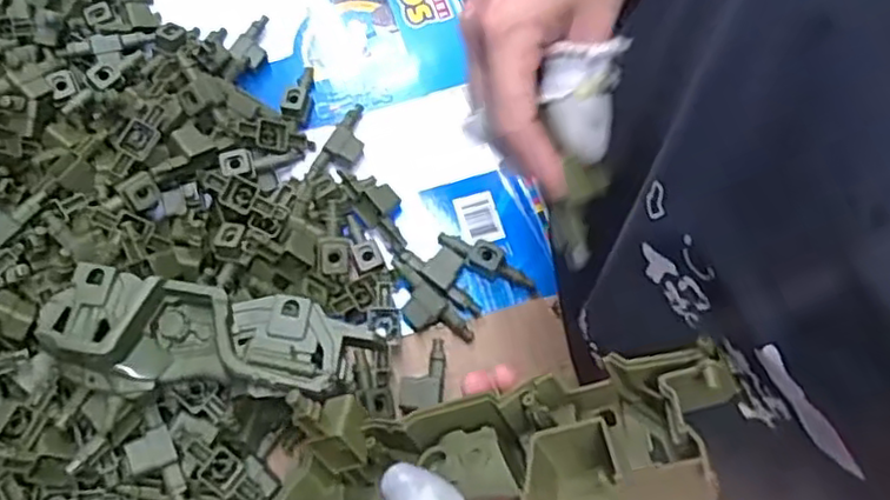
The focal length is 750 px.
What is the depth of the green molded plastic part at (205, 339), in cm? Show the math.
Edges: (37, 318), (353, 367)
True span ≈ 17.3 cm
Span in pixels = √((353 − 37)² + (367 − 318)²) = 320 px
Distance = focal length × true span ÷ span in pixels = 750 × 17.3 ÷ 320 = 40.5 cm
